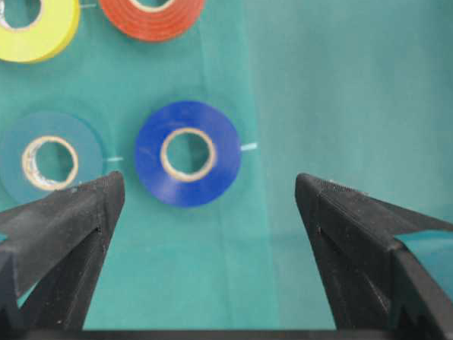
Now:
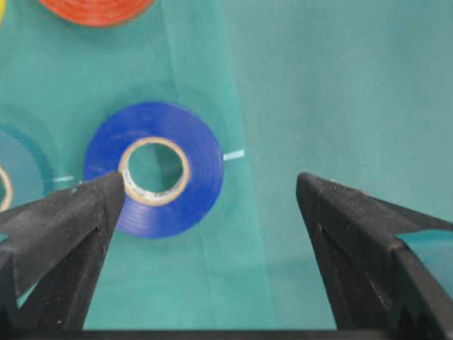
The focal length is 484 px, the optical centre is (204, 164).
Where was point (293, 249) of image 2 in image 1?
[292, 225]
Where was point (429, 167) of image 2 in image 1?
[404, 165]
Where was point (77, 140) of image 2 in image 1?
[128, 128]
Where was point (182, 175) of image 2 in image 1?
[208, 159]
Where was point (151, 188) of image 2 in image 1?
[183, 168]
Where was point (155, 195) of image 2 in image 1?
[186, 174]
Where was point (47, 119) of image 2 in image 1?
[105, 111]
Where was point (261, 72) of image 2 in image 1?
[273, 83]
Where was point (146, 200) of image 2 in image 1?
[179, 177]
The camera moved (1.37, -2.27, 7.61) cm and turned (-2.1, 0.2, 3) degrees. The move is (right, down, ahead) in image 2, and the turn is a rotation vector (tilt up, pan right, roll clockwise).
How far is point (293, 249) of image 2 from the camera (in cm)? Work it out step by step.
Same point in image 1: (292, 225)
Lens distortion: small
With the camera's turn undone = (292, 225) rotated by (2.1, -0.2, -3) degrees = (293, 202)
Shift in y = 202 - 249 = -47 px
Pixels from centre = 202 - 164 = 38 px
Depth = (focal length · move down - pixels from centre · move ahead) / shift = (484 · (-2.27) - 38 · 7.61) / (-47) = (-1098.68 - 289.18) / (-47) = -1387.86 / (-47) = 29.5 cm
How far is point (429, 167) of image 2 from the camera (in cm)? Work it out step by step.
Same point in image 1: (404, 165)
Lens distortion: small
With the camera's turn undone = (404, 165) rotated by (2.1, -0.2, -3) degrees = (402, 137)
Shift in y = 137 - 167 = -30 px
Pixels from centre = 137 - 164 = -27 px
Depth = (focal length · move down - pixels from centre · move ahead) / shift = (484 · (-2.27) - (-27) · 7.61) / (-30) = (-1098.68 - (-205.47)) / (-30) = -893.21 / (-30) = 29.8 cm
